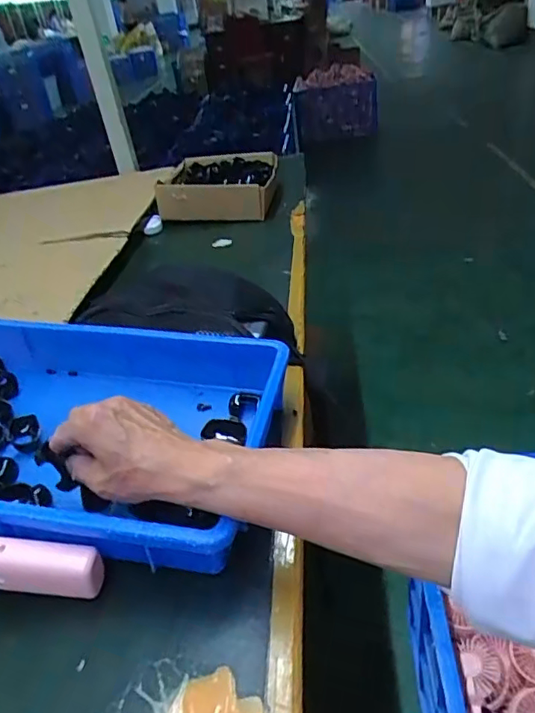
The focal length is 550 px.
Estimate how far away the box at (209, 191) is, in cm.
104.7
